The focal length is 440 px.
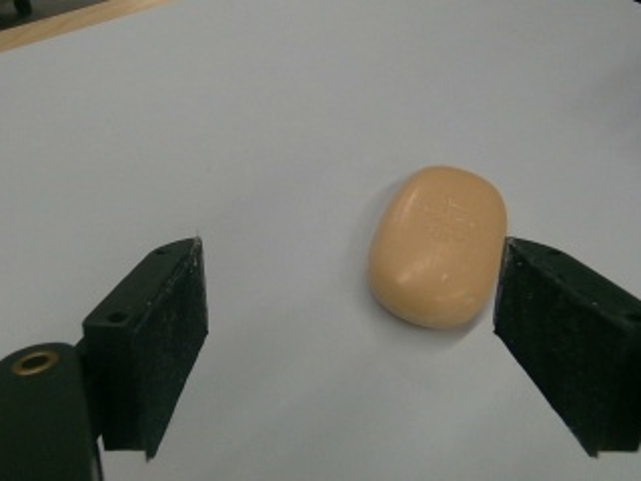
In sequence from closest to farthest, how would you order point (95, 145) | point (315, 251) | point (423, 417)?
point (423, 417) → point (315, 251) → point (95, 145)

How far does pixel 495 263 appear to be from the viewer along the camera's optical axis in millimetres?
199

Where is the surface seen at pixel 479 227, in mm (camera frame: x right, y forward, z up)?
(74, 204, 6)

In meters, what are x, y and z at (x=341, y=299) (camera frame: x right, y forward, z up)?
(0.010, 0.204, -0.028)

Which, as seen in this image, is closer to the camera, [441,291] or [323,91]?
[441,291]

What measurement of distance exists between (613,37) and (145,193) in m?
0.384

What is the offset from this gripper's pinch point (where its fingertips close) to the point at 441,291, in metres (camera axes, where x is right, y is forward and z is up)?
(0.046, 0.074, -0.014)

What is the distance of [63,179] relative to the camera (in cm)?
24.0

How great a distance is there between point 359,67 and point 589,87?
165 millimetres

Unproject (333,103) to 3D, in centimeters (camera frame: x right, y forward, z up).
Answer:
(0.8, 29.2, 9.2)

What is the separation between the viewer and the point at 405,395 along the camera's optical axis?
0.179 m

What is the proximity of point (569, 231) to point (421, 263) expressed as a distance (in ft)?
0.326

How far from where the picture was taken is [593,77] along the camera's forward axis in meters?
0.325

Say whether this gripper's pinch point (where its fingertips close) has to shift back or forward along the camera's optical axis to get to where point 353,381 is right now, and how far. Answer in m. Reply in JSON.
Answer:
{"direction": "forward", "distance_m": 0.067}

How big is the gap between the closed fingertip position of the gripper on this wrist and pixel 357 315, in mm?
91

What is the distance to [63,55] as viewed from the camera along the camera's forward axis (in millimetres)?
313

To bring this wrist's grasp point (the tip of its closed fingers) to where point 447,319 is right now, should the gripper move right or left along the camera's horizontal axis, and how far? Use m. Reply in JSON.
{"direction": "right", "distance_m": 0.049}

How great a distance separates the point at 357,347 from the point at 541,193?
145 millimetres

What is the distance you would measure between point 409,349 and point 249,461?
8.0 cm

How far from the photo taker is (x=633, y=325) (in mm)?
66

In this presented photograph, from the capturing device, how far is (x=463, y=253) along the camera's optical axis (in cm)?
19.5

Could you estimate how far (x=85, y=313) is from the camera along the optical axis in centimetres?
19.3

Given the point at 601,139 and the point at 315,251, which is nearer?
the point at 315,251

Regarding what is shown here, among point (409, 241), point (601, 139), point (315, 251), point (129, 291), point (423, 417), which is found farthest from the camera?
point (601, 139)

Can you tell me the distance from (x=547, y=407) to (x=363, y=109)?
201mm

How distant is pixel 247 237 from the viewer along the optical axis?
22.3cm

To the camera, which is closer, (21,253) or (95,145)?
(21,253)
